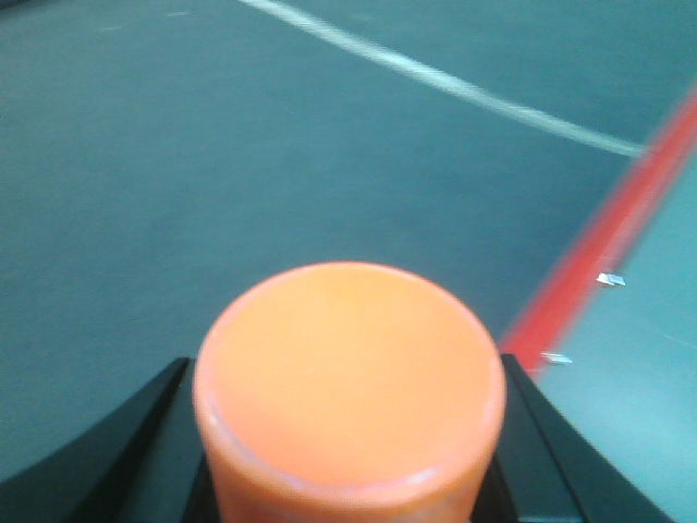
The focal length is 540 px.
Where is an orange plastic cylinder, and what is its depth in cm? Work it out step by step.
Location: (349, 372)
Edge pixels: (193, 392), (505, 392)
Size in pixels = 505 - 193 = 312 px
True size ~ 4.6 cm
Depth = focal length * true size / size in pixels = 540 * 4.6 / 312 = 8.0 cm
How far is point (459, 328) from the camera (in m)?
0.09
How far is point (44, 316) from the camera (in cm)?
42.7
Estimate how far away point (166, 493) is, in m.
0.08
